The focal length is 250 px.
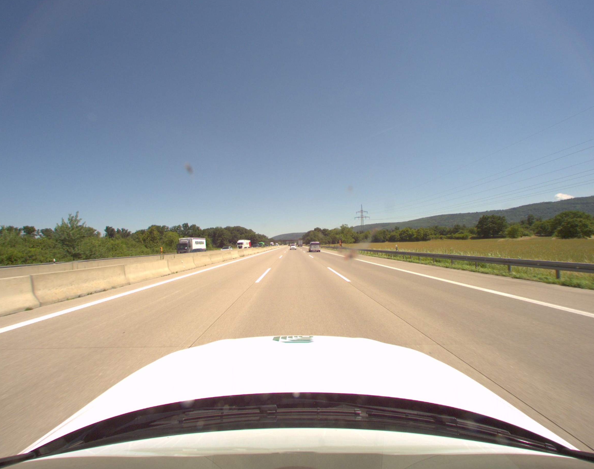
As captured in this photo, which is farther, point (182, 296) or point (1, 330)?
point (182, 296)

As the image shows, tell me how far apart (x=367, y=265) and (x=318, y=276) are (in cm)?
639

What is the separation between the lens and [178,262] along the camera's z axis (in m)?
14.6

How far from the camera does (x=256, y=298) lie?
6946 mm

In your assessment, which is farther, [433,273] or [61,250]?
[61,250]

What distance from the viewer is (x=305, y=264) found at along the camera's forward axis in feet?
60.3

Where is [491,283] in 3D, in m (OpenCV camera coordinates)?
(6.81, 1.72, 8.92)

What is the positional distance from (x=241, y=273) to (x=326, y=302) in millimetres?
7632

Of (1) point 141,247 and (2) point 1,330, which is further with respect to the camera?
(1) point 141,247

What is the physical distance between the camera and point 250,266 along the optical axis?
1695 centimetres

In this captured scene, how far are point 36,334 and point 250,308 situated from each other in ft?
12.7

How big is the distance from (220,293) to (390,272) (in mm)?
8750

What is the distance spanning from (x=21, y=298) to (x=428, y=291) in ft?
35.8

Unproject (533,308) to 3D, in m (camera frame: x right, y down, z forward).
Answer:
(5.24, 1.63, 5.64)

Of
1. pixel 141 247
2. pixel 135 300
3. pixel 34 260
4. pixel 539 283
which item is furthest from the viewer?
pixel 141 247

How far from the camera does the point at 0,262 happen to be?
2585cm

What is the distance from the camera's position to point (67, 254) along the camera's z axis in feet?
110

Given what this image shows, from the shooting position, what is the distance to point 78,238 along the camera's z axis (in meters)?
34.7

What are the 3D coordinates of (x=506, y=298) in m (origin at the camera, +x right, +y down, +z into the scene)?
(5.47, 1.66, 6.63)

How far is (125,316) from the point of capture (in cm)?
522

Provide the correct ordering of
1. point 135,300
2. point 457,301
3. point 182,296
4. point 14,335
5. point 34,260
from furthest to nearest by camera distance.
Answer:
1. point 34,260
2. point 182,296
3. point 135,300
4. point 457,301
5. point 14,335

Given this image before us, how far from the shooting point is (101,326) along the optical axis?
4.61 metres

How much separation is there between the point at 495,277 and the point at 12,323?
15120mm
